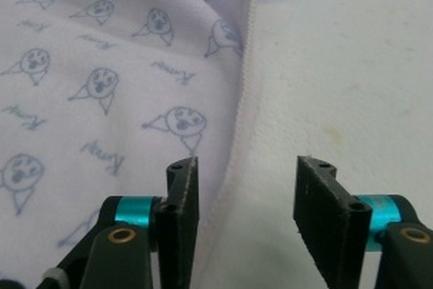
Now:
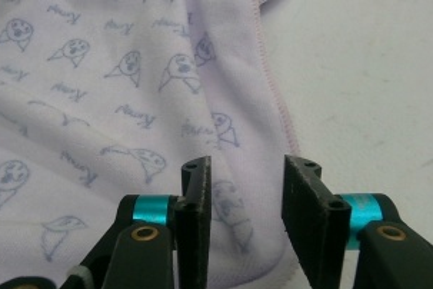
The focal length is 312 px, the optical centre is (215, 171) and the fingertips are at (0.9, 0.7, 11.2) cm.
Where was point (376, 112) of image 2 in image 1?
[401, 81]
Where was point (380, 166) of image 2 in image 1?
[408, 136]
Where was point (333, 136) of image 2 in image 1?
[357, 105]
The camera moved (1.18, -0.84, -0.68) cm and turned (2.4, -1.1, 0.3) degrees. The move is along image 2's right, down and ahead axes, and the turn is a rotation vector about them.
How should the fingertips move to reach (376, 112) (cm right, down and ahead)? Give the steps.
Same point in image 1: (401, 81)
Lens distortion: small
Corrected for the turn = (401, 81) rotated by (-2.4, 1.1, -0.3) degrees = (407, 93)
Shift in x = 407 − 376 = 31 px
Pixels from centre = 407 − 215 = 192 px
Depth = (focal length × move right − pixels from centre × move ahead) ÷ shift = (312 × 1.18 − 192 × (-0.68)) ÷ 31 = (368.16 − (-130.56)) ÷ 31 = 498.72 ÷ 31 = 16.1 cm
Right of the camera = (x − centre x) × depth ÷ focal length = (376 − 215) × 16.1 ÷ 312 = 8.3 cm
Down from the camera = (y − centre y) × depth ÷ focal length = (112 − 171) × 16.1 ÷ 312 = -3.0 cm
From the fingertips = (right, down, depth) − fingertips = (8.3, -3.0, 16.1) − (0.9, 0.7, 11.2) = (7.4, -3.7, 4.9) cm
Between the fingers? no
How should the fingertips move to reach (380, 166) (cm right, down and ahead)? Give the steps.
Same point in image 1: (408, 136)
Lens distortion: small
Corrected for the turn = (408, 136) rotated by (-2.4, 1.1, -0.3) degrees = (415, 148)
Shift in x = 415 − 380 = 35 px
Pixels from centre = 415 − 215 = 200 px
Depth = (focal length × move right − pixels from centre × move ahead) ÷ shift = (312 × 1.18 − 200 × (-0.68)) ÷ 35 = (368.16 − (-136)) ÷ 35 = 504.16 ÷ 35 = 14.4 cm
Right of the camera = (x − centre x) × depth ÷ focal length = (380 − 215) × 14.4 ÷ 312 = 7.6 cm
Down from the camera = (y − centre y) × depth ÷ focal length = (166 − 171) × 14.4 ÷ 312 = -0.2 cm
From the fingertips = (right, down, depth) − fingertips = (7.6, -0.2, 14.4) − (0.9, 0.7, 11.2) = (6.7, -0.9, 3.2) cm
Between the fingers? no
